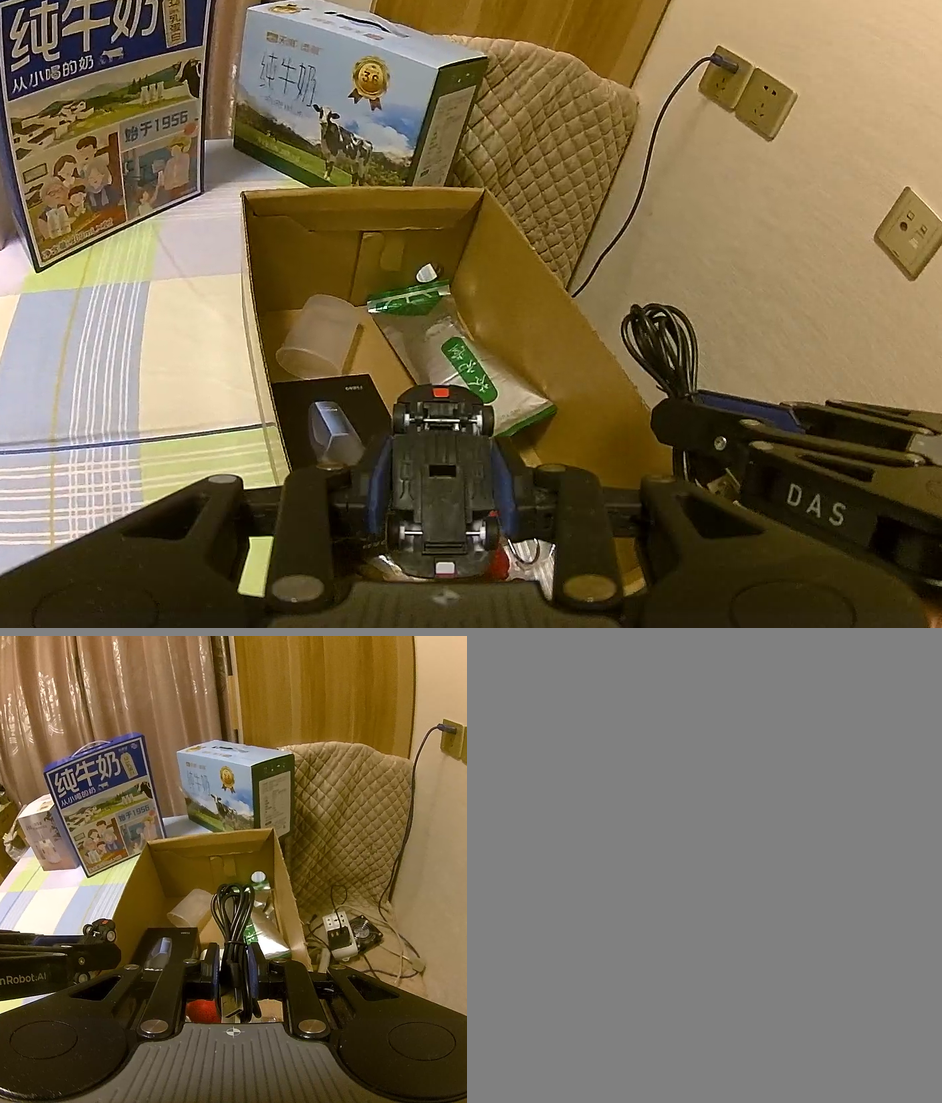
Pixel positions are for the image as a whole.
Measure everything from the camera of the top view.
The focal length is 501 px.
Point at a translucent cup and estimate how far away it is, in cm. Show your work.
Location: (318, 336)
Edge pixels: (291, 324), (353, 355)
Apparent size = √((353 - 291)² + (355 - 324)²) = 69 px
True size ≈ 5.6 cm
Depth = focal length × true size / apparent size = 501 × 5.6 / 69 = 40.7 cm
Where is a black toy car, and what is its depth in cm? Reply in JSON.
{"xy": [441, 483], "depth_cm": 13.4}
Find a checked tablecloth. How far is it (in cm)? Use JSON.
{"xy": [90, 370], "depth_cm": 33.6}
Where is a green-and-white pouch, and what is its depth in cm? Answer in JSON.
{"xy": [458, 357], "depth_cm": 38.3}
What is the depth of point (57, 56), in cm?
27.1
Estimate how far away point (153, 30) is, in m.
0.336
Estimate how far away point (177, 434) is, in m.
0.329
